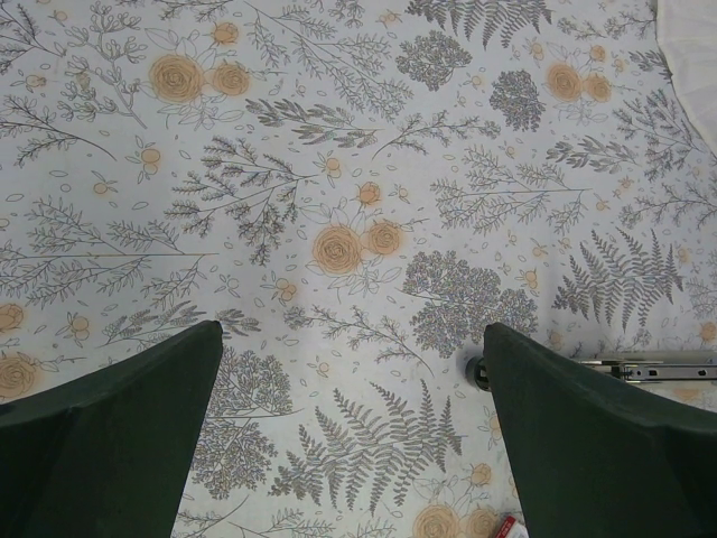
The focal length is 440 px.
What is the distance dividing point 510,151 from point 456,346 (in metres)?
0.187

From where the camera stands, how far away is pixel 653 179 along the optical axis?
441 millimetres

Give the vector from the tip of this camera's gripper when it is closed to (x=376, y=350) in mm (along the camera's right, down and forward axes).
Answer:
(16, 42, 200)

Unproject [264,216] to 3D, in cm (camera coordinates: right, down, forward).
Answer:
(-7.5, -4.5, 33.9)

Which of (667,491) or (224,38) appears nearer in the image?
(667,491)

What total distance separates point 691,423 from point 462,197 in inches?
13.15

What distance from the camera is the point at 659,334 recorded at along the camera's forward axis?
421mm

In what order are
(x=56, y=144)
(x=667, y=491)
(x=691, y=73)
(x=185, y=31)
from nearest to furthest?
1. (x=667, y=491)
2. (x=56, y=144)
3. (x=185, y=31)
4. (x=691, y=73)

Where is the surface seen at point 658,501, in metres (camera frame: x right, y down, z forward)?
(0.044, 0.034, 0.064)

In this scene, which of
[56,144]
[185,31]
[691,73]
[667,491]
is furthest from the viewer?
[691,73]

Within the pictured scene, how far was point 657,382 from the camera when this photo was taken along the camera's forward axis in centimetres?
40.4

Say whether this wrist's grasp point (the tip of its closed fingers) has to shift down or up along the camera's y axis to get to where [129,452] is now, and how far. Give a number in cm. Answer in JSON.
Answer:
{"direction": "down", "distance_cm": 1.9}

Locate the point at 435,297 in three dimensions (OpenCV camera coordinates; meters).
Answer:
(0.062, 0.019, 0.367)

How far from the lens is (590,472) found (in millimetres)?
81

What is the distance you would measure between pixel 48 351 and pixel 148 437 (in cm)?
25.5

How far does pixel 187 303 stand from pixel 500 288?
0.258m

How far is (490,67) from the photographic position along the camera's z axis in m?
0.407

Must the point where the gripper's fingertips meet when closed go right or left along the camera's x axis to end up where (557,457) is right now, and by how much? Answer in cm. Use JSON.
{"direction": "right", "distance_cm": 4.7}

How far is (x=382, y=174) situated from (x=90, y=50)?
0.787 ft

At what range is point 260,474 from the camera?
31.7cm

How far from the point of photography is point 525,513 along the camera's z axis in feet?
0.373

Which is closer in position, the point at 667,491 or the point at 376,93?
the point at 667,491

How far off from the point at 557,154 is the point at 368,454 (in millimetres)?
323

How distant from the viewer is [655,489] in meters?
0.064

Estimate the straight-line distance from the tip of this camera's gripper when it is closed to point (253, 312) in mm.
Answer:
196

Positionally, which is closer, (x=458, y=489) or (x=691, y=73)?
(x=458, y=489)

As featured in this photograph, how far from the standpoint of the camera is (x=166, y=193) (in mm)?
323
